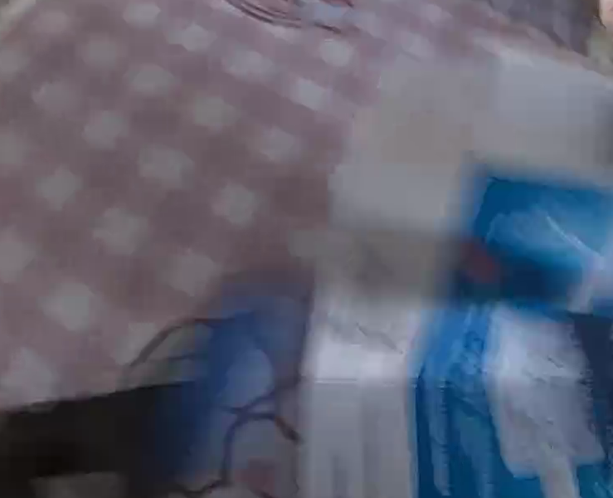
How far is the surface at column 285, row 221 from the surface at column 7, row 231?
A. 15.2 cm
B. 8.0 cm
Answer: B
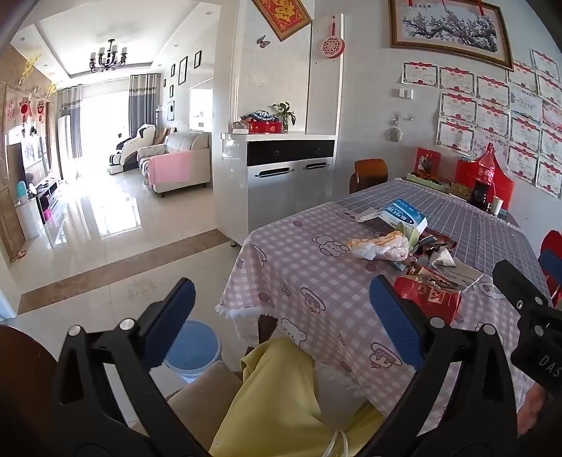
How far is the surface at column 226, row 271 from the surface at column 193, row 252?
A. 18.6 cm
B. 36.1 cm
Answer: B
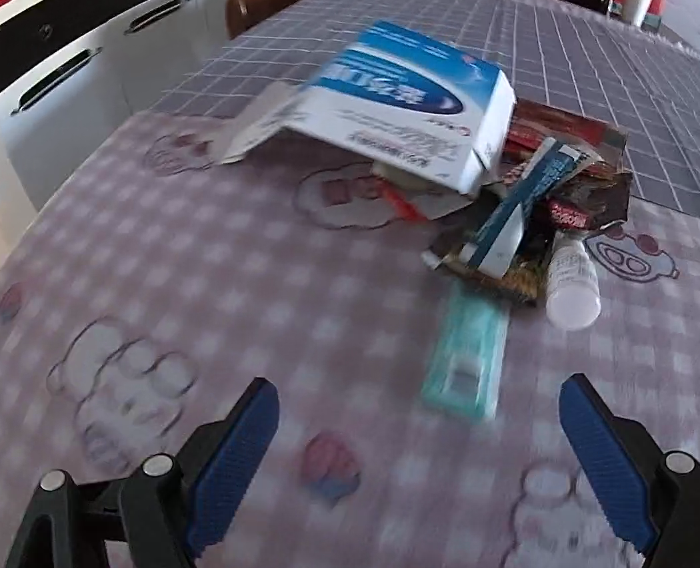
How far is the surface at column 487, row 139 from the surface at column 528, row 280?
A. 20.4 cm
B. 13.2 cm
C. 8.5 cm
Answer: C
